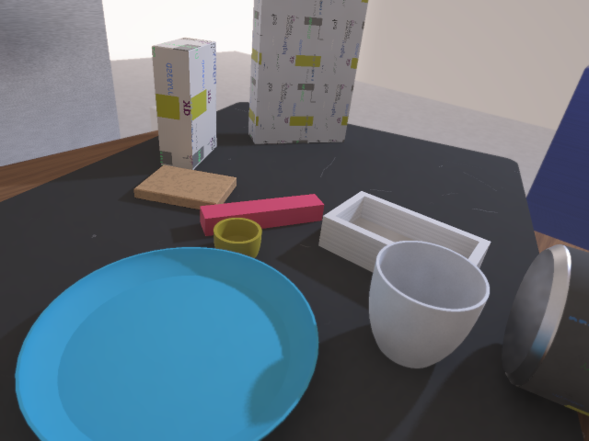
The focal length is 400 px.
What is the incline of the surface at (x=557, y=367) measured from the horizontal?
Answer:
86 degrees.
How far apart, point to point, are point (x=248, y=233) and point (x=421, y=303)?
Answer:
5.8 in.
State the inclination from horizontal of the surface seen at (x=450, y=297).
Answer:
81 degrees.
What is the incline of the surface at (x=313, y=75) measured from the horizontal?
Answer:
90 degrees.
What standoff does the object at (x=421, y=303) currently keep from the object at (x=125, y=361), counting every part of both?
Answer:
1.2 in.
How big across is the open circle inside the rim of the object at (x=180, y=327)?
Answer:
5.3 in.
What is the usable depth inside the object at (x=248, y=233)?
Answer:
0.5 in.
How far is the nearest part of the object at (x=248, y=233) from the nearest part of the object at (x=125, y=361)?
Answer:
0.3 in.
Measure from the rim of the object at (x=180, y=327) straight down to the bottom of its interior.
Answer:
0.5 in.
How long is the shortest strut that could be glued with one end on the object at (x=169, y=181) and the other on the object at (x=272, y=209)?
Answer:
0.5 in.
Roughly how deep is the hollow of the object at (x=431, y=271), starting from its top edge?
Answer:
1.8 in.
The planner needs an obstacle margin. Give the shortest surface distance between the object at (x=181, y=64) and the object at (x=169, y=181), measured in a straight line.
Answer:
0.6 in.
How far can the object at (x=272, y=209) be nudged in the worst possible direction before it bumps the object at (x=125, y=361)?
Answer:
1.5 in.
